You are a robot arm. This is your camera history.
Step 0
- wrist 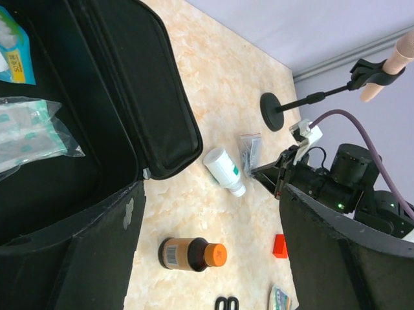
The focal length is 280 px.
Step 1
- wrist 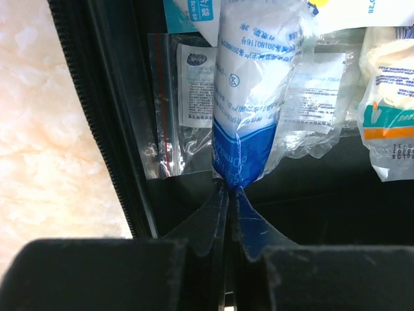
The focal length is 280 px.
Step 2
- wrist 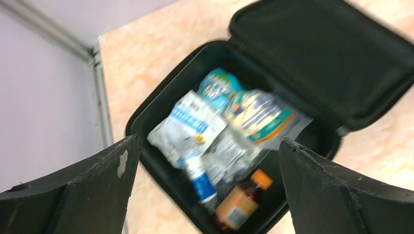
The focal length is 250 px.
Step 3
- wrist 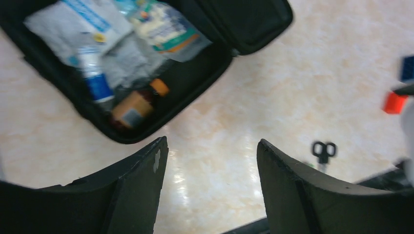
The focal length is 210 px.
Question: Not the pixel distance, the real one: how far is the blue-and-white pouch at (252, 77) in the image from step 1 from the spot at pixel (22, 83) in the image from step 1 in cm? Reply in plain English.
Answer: The distance separating the blue-and-white pouch at (252, 77) in the image from step 1 and the spot at pixel (22, 83) in the image from step 1 is roughly 15.0 centimeters.

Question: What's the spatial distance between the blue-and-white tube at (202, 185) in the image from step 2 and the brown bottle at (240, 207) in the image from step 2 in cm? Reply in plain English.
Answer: The distance separating the blue-and-white tube at (202, 185) in the image from step 2 and the brown bottle at (240, 207) in the image from step 2 is roughly 6.3 centimeters.

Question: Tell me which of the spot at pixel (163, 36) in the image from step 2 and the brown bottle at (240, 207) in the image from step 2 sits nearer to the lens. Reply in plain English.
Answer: Of the spot at pixel (163, 36) in the image from step 2 and the brown bottle at (240, 207) in the image from step 2, the one in front from the camera's view is the brown bottle at (240, 207) in the image from step 2.

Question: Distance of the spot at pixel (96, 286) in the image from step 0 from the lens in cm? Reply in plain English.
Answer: The camera is separated from the spot at pixel (96, 286) in the image from step 0 by 8.9 centimeters.

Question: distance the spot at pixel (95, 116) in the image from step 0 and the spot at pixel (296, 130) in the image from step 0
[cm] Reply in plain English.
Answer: A straight line from the spot at pixel (95, 116) in the image from step 0 to the spot at pixel (296, 130) in the image from step 0 would be 32.9 centimeters long.

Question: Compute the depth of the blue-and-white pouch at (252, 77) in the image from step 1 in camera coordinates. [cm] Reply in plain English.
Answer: The z-distance from the camera to the blue-and-white pouch at (252, 77) in the image from step 1 is 9.8 centimeters.

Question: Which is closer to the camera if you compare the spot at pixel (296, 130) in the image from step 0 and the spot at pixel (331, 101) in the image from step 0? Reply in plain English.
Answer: Looking at the spot at pixel (296, 130) in the image from step 0 and the spot at pixel (331, 101) in the image from step 0, what sits nearer the lens is the spot at pixel (296, 130) in the image from step 0.

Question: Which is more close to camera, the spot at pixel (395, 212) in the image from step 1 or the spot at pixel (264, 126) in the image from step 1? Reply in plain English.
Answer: Of the two, the spot at pixel (395, 212) in the image from step 1 and the spot at pixel (264, 126) in the image from step 1, the one nearest the camera is the spot at pixel (264, 126) in the image from step 1.

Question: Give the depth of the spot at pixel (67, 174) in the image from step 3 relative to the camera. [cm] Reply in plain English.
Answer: The spot at pixel (67, 174) in the image from step 3 lies at roughly 33.6 centimeters from the camera.

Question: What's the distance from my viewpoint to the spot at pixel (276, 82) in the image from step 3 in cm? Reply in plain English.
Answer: The depth of the spot at pixel (276, 82) in the image from step 3 is 43.7 centimeters.

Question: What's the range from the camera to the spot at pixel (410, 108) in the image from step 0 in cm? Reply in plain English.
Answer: Looking through the camera, the spot at pixel (410, 108) in the image from step 0 is about 80.4 centimeters away.

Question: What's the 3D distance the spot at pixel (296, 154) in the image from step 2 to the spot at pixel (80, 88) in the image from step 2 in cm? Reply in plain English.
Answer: The distance of the spot at pixel (296, 154) in the image from step 2 from the spot at pixel (80, 88) in the image from step 2 is about 54.4 centimeters.

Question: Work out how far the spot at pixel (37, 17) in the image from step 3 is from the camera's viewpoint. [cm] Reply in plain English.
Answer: From where the picture was taken, the spot at pixel (37, 17) in the image from step 3 is about 29.4 centimeters away.

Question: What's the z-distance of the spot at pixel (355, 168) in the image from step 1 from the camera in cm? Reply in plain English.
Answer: In camera coordinates, the spot at pixel (355, 168) in the image from step 1 has a depth of 23.4 centimeters.

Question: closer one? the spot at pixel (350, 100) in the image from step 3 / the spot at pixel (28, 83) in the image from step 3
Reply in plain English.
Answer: Weighing the spot at pixel (350, 100) in the image from step 3 against the spot at pixel (28, 83) in the image from step 3 for camera distance, the nearer is the spot at pixel (28, 83) in the image from step 3.

